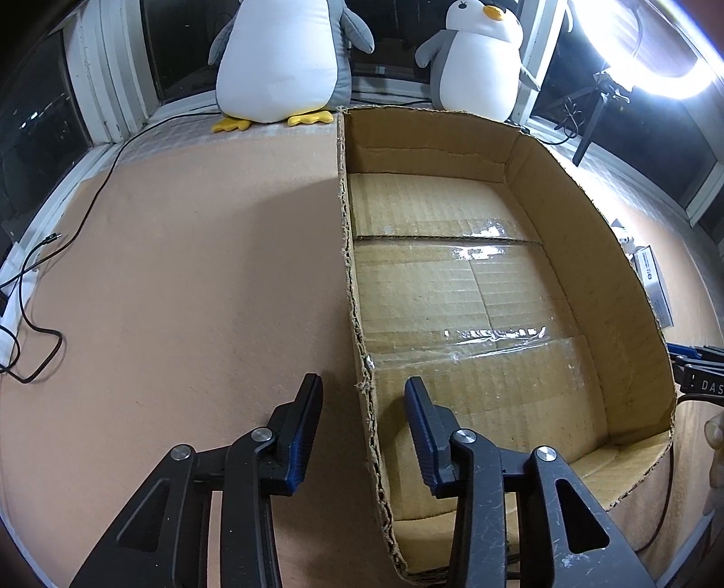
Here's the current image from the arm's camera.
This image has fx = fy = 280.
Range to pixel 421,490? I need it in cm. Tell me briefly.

10.7 centimetres from the camera.

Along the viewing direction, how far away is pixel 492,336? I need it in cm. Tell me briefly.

I'd estimate 14.7 centimetres.

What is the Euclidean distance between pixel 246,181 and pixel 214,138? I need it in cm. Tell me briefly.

Just about 13.8 centimetres.

